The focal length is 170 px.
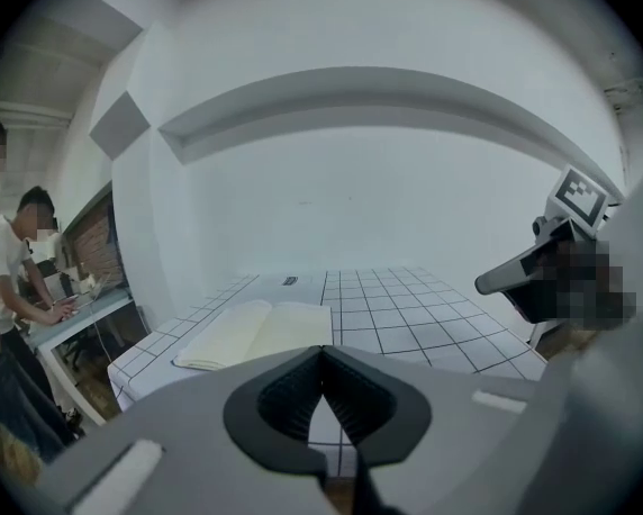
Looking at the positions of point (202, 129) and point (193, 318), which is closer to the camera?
point (193, 318)

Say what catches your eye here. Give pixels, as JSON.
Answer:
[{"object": "side bench", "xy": [83, 315]}]

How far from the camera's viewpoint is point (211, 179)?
65.5 cm

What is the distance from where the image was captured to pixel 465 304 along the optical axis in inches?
13.24

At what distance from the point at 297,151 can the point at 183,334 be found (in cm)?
70.2

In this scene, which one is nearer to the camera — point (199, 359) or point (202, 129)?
point (199, 359)

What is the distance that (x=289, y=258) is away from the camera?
702 millimetres

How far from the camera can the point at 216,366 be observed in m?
0.226

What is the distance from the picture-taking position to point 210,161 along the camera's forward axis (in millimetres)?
637

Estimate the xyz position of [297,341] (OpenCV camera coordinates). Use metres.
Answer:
(-0.043, 0.149, 0.279)

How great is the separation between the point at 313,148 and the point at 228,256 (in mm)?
585

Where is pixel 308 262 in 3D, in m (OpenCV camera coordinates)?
(-0.054, 0.021, 0.699)

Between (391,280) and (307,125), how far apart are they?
26.48 inches

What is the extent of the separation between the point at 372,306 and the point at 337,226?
36.5 cm

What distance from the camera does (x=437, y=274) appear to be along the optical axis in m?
0.664

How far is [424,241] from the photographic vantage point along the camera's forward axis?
0.641 m

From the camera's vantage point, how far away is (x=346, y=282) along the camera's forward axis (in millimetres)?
557

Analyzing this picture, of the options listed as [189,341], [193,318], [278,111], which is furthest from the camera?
[278,111]
